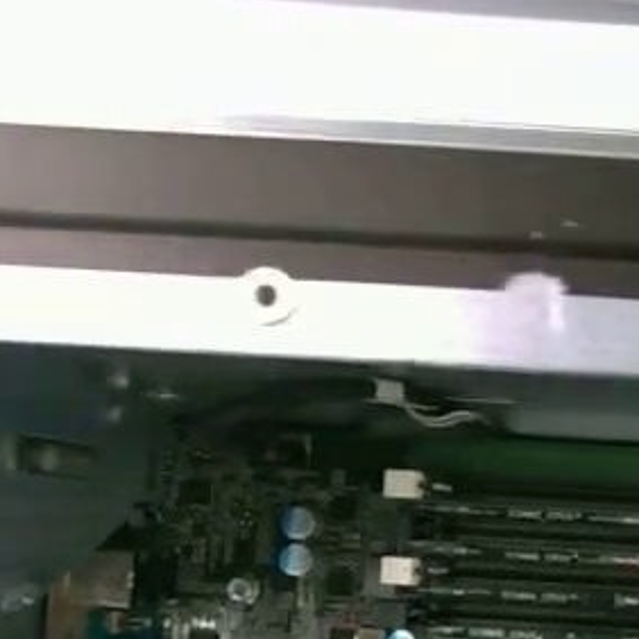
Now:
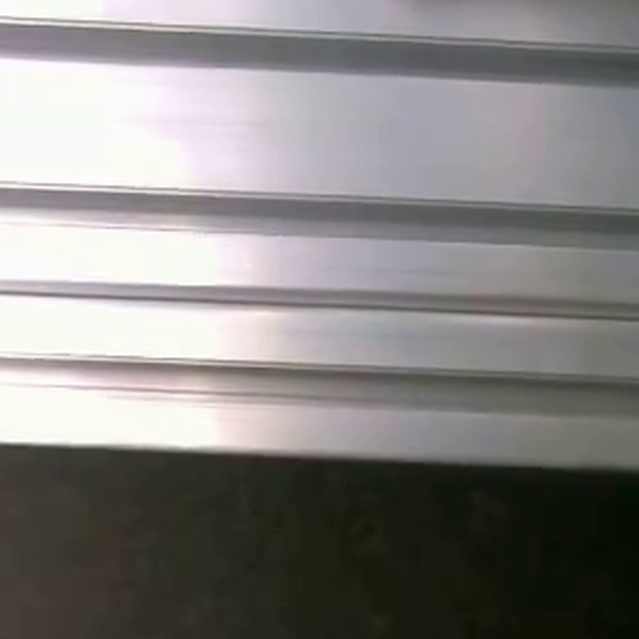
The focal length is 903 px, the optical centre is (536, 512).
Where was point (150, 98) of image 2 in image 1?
[435, 42]
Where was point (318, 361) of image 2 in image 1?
hidden
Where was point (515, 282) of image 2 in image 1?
out of view
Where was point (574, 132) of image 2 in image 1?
out of view
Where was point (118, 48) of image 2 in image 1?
out of view
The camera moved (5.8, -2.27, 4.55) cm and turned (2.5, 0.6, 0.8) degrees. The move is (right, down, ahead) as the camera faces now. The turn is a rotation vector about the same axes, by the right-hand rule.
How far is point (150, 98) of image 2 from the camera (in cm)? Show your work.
In image 1: (435, 42)
Lens distortion: small
With the camera's turn undone = (435, 42) rotated by (-2.5, -0.6, -0.8) degrees = (422, 92)
Parallax in x = 422 - 150 = 272 px
Pixels from centre = 422 - 536 = -114 px
Depth = (focal length * move right - pixels from centre * move ahead) / parallax = (903 * 5.8 - (-114) * 4.55) / 272 = (5237.4 - (-518.7)) / 272 = 5756.1 / 272 = 21.2 cm
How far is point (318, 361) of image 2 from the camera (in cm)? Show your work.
In image 1: hidden, so can't triangulate
Depth by eye ~ 21.3 cm
